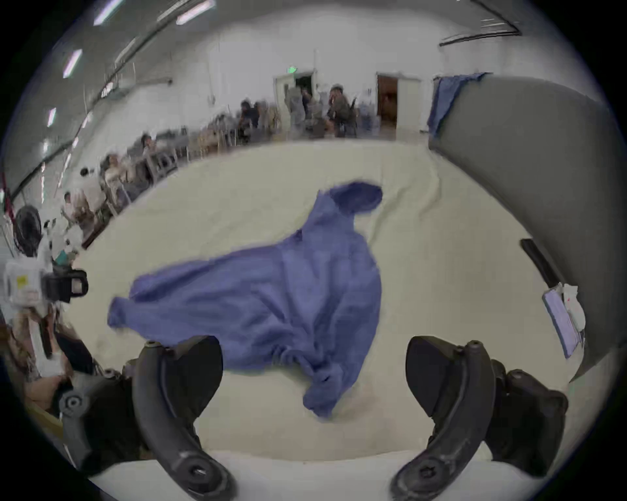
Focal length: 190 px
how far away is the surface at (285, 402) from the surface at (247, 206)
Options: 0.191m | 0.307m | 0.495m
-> 0.495m
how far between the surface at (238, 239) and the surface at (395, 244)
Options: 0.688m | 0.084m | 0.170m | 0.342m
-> 0.342m
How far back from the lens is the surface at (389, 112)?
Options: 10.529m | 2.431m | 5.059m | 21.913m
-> 5.059m
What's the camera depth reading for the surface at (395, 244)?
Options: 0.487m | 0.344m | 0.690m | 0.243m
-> 0.344m
